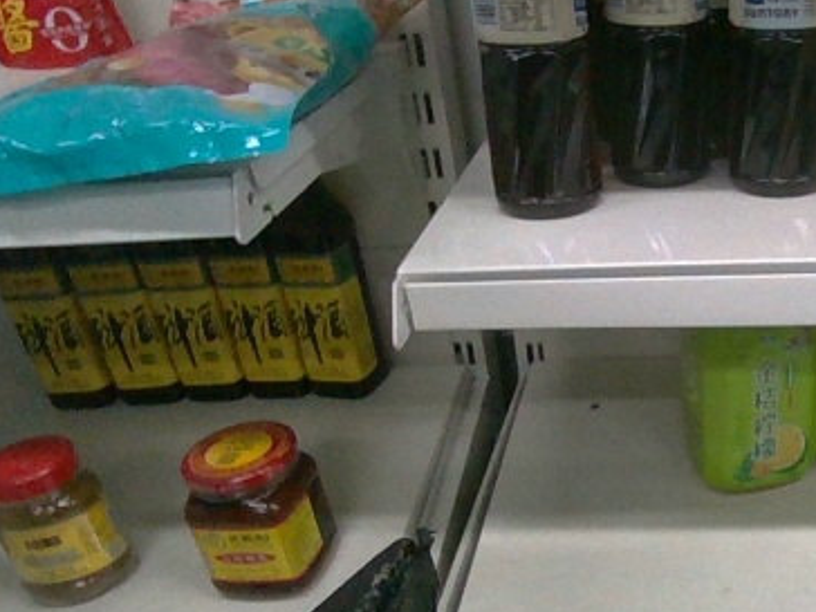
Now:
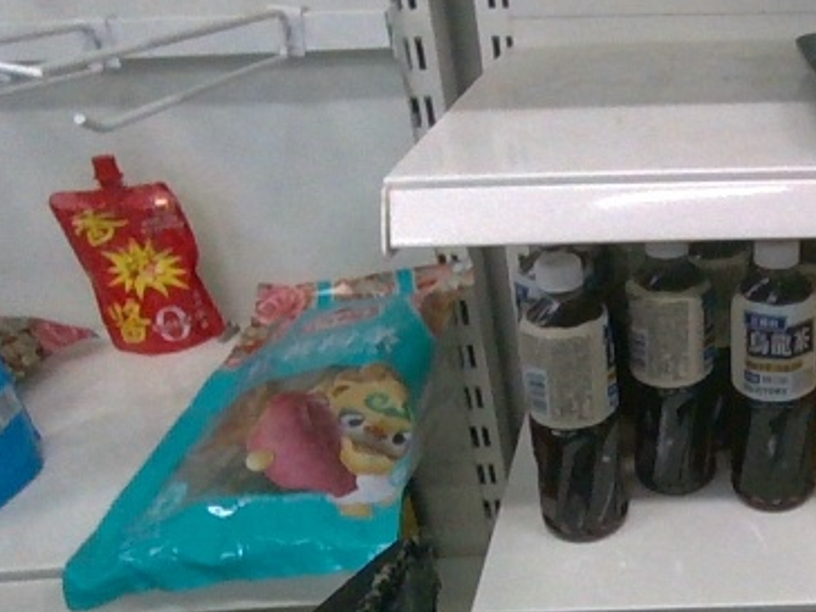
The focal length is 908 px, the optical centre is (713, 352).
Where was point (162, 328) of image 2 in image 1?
[53, 33]
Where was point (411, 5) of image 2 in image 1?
out of view
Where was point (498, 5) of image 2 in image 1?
out of view
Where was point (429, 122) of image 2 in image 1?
out of view
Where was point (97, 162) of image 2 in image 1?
out of view
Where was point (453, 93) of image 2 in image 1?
out of view
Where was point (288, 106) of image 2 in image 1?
out of view
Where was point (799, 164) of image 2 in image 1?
out of view
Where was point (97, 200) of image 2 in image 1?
out of view
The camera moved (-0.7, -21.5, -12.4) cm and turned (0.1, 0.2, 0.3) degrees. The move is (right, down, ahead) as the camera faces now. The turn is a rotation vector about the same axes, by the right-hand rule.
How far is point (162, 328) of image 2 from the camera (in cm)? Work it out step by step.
Same point in image 1: (53, 33)
Lens distortion: small
Corrected for the turn = (53, 33) rotated by (-0.1, -0.2, -0.3) degrees = (47, 37)
Shift in y = 37 - 328 = -291 px
Pixels from centre = 37 - 352 = -315 px
Depth = (focal length * move down - pixels from centre * move ahead) / shift = (908 * (-21.5) - (-315) * (-12.4)) / (-291) = (-19522 - 3906) / (-291) = -23428 / (-291) = 80.5 cm
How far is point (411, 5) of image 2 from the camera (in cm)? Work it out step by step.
Same point in image 1: out of view, so can't triangulate
Depth by eye: about 73.2 cm
